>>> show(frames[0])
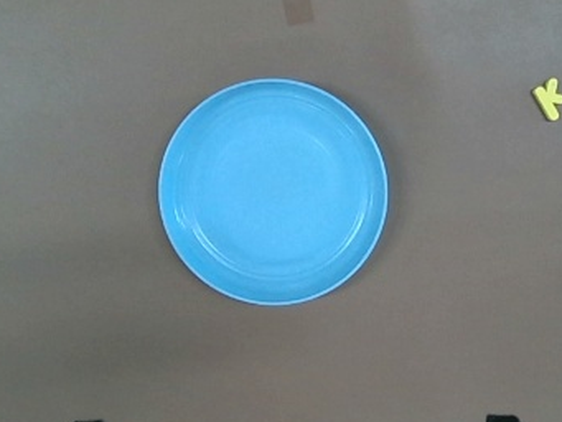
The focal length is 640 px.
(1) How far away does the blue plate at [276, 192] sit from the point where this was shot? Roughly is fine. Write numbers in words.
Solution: Fifty-seven centimetres.
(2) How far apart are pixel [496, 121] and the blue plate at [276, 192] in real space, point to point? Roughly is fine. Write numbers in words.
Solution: Twenty-one centimetres.
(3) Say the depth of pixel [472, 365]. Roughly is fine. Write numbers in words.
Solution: Fifty-nine centimetres.
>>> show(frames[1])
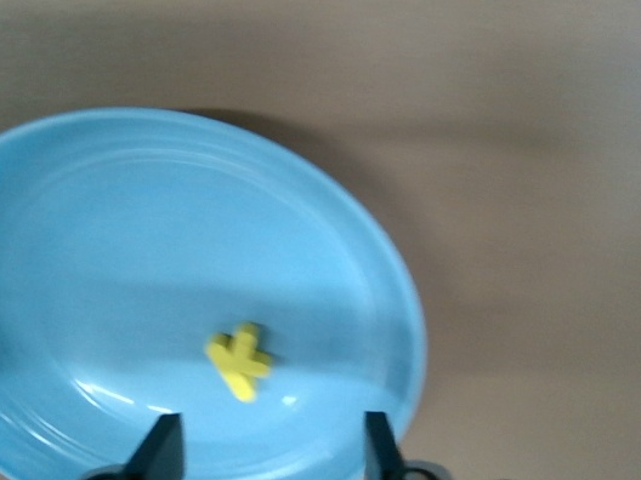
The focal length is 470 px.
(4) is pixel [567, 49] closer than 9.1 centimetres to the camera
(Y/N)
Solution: N.
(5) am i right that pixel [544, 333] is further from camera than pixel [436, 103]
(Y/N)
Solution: Y.
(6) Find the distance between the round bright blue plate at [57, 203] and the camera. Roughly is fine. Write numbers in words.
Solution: Seventeen centimetres.
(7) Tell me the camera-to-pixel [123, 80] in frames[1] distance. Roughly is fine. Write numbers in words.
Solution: Sixteen centimetres.
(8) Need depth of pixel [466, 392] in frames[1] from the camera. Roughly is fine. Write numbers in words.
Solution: Twenty-two centimetres.
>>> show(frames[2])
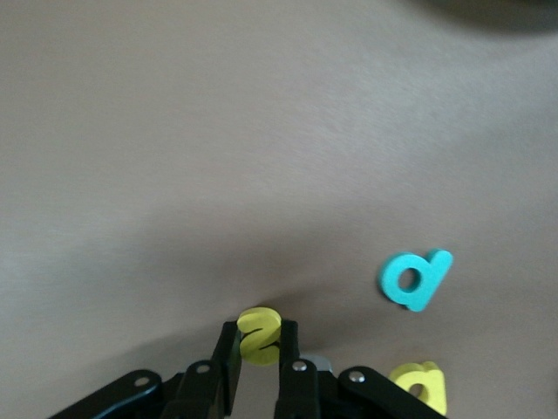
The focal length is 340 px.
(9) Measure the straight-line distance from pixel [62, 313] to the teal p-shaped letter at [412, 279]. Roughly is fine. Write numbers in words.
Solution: Seventeen centimetres.
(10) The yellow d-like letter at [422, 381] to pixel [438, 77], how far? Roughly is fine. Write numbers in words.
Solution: Fourteen centimetres.
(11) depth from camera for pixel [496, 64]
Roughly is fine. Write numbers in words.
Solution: Fifteen centimetres.
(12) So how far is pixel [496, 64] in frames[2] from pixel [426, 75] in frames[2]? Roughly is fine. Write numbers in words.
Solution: Three centimetres.
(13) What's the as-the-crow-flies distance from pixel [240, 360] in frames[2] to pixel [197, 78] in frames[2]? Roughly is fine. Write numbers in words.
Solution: Thirteen centimetres.
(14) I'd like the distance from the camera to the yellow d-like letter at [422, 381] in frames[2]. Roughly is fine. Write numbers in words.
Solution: Sixteen centimetres.
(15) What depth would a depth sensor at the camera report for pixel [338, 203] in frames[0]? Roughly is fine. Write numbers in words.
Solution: Fifty-seven centimetres.
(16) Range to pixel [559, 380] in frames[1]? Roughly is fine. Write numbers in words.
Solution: Twenty-two centimetres.
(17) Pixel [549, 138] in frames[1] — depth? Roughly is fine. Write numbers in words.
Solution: Seventeen centimetres.
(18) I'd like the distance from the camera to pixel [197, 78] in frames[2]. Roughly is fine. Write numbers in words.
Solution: Sixteen centimetres.
